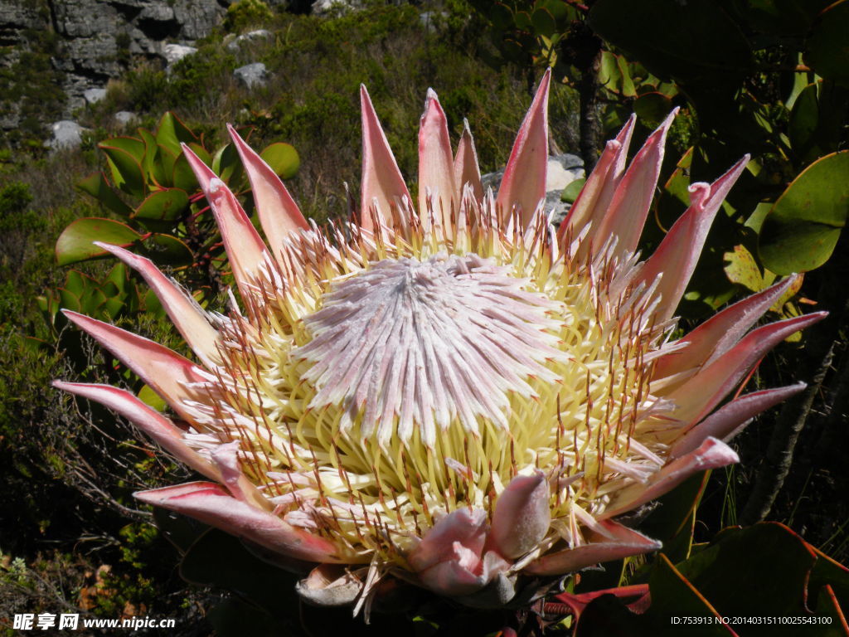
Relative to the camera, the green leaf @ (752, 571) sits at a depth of 0.200 m.
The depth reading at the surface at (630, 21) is 0.215 m.
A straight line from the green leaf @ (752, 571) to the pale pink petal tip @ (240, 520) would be 0.127 m long.
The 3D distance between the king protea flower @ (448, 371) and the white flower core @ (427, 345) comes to 0.011 m.
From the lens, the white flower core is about 0.241 m away.
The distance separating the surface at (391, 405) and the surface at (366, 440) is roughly 0.013 m.
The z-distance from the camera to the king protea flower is 0.237 m.
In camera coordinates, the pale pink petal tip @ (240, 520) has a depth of 0.184 m.
